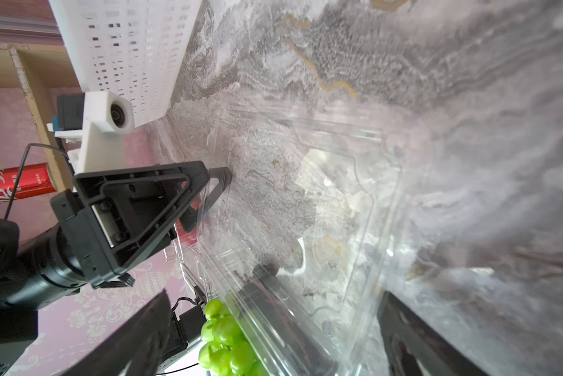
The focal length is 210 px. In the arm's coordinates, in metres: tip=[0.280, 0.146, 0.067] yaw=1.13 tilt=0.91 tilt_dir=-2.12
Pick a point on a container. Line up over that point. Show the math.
Container: pixel (292, 253)
Spot straight below the gripper: (349, 250)
Offset right in the picture: about -0.049 m
Offset up in the picture: about -0.034 m
Picture right, in the arm's axes = (cos(yaw), sin(yaw)) = (cos(1.13), sin(1.13)) = (0.427, 0.904)
Picture up, in the arm's axes = (-sin(yaw), cos(yaw)) = (-0.904, 0.427)
Move = offset right * picture right + offset up * picture up = -0.049 * (0.427, 0.904) + (-0.034) * (-0.904, 0.427) = (0.010, -0.059) m
Target = tip + move = (0.280, 0.146) + (0.010, -0.059) = (0.290, 0.087) m
Length of the move = sqrt(0.010^2 + (-0.059)^2) = 0.060 m
Lined up before the move (within 0.02 m)? 0.060 >= 0.02, so no
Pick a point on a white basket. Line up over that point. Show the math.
White basket: pixel (125, 38)
Spot straight below the gripper: (349, 250)
Offset right in the picture: about -0.193 m
Offset up in the picture: about 0.125 m
Picture right, in the arm's axes = (cos(yaw), sin(yaw)) = (cos(1.13), sin(1.13)) = (0.427, 0.904)
Picture up, in the arm's axes = (-sin(yaw), cos(yaw)) = (-0.904, 0.427)
Move = offset right * picture right + offset up * picture up = -0.193 * (0.427, 0.904) + 0.125 * (-0.904, 0.427) = (-0.195, -0.121) m
Target = tip + move = (0.280, 0.146) + (-0.195, -0.121) = (0.085, 0.025) m
Length of the move = sqrt((-0.195)^2 + (-0.121)^2) = 0.229 m
Lined up before the move (within 0.02 m)? 0.229 >= 0.02, so no
